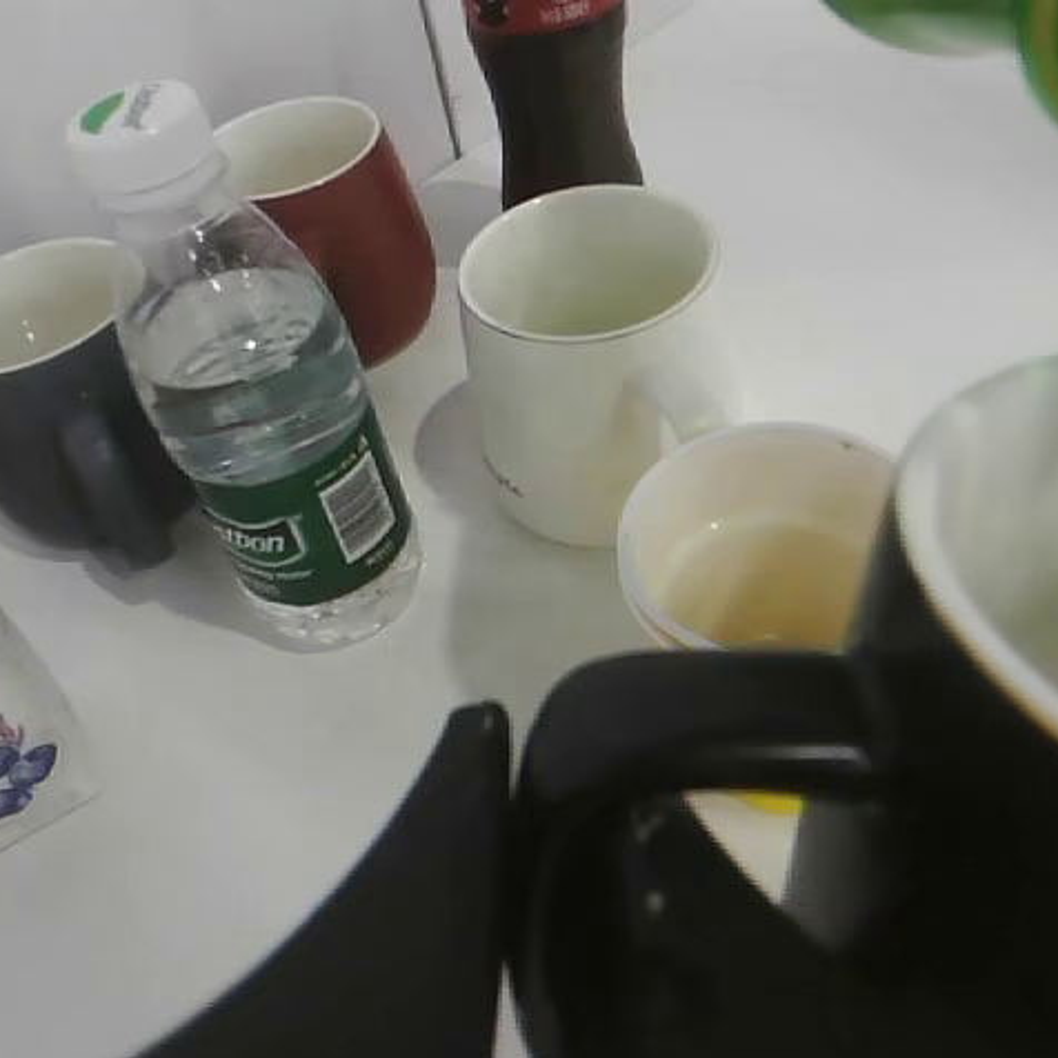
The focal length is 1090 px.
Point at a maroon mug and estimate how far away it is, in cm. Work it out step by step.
Position in the image: (338, 212)
Edge pixels: (274, 104), (428, 316)
Span in pixels = sqrt((428 - 274)^2 + (316 - 104)^2) = 262 px
True span: about 10.3 cm
Distance = focal length * true span / span in pixels = 1090 * 10.3 / 262 = 42.9 cm
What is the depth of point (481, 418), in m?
0.350
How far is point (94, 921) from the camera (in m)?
0.298
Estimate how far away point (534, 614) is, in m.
0.347
